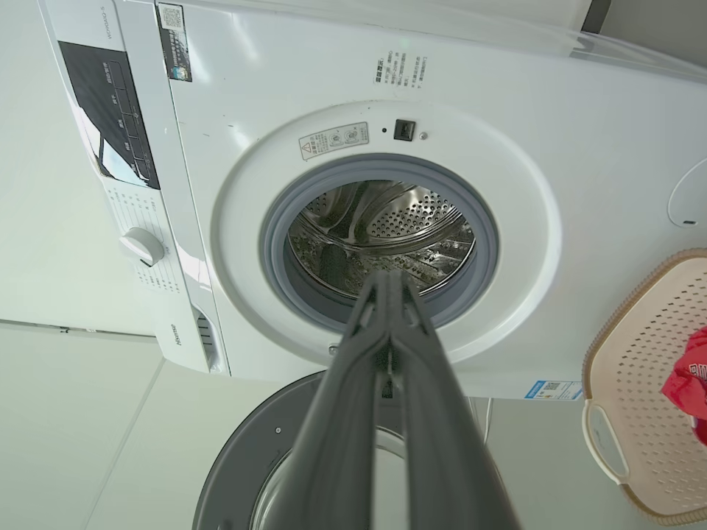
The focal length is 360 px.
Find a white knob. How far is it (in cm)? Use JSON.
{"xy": [139, 241], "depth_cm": 48.4}
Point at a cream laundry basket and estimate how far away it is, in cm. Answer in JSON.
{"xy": [663, 470], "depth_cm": 46.5}
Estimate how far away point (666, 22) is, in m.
0.640
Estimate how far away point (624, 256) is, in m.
0.507
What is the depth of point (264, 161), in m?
0.427
